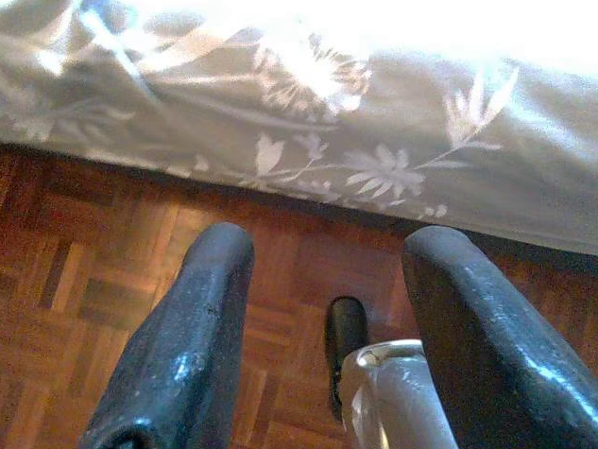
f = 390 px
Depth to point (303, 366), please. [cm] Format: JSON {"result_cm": 66.4}
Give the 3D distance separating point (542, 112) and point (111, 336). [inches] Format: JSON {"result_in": 28.4}
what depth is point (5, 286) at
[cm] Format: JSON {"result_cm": 71.0}
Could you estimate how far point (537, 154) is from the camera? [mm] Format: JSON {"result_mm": 275}
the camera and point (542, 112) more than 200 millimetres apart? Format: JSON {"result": true}
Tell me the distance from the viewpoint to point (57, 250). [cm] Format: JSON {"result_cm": 71.0}
